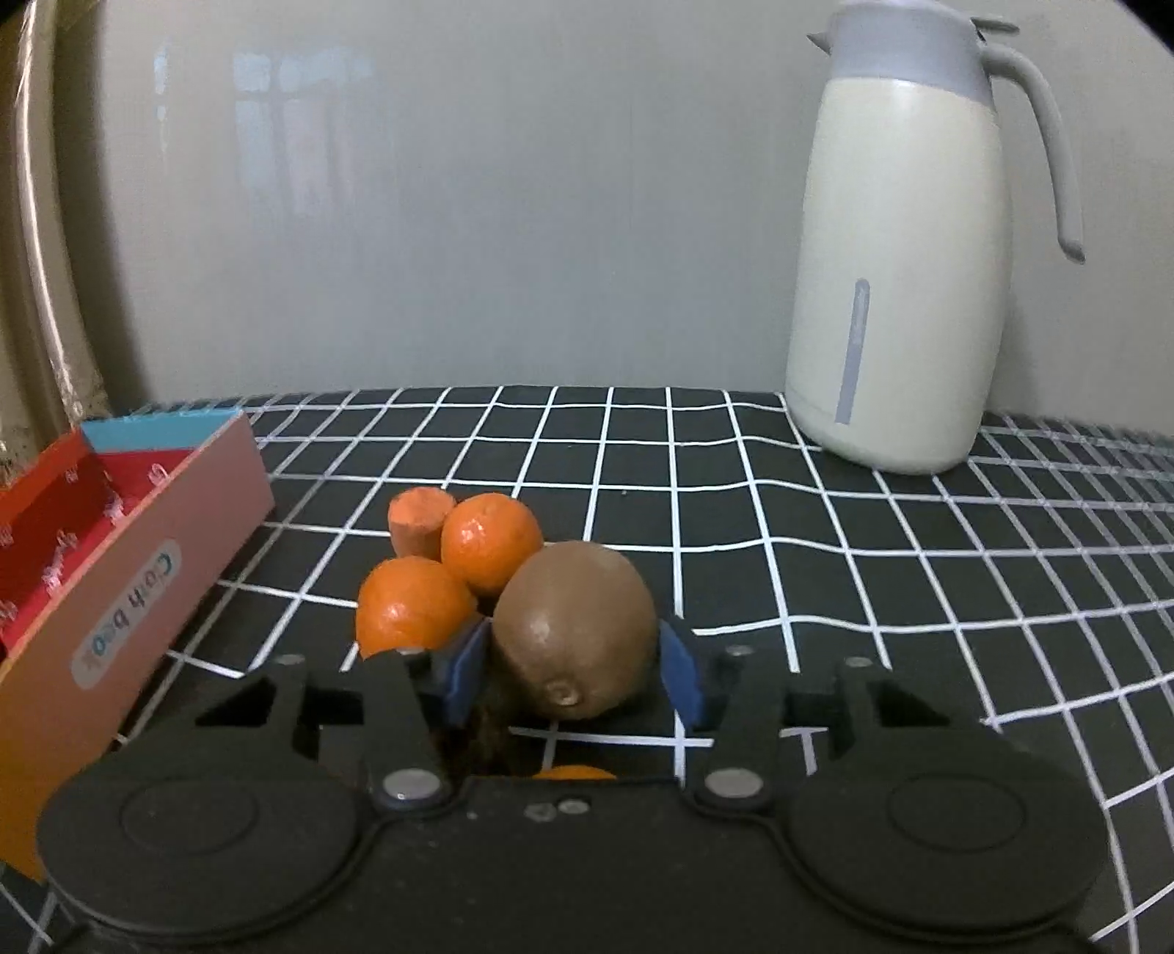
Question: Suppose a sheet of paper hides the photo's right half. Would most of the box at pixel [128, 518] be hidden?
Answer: No

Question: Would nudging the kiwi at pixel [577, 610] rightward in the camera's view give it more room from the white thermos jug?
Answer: No

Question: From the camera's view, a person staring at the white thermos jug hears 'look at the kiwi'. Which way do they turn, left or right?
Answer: Left

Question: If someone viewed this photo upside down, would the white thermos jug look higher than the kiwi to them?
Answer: No

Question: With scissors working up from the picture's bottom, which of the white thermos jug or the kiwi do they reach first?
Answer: The kiwi

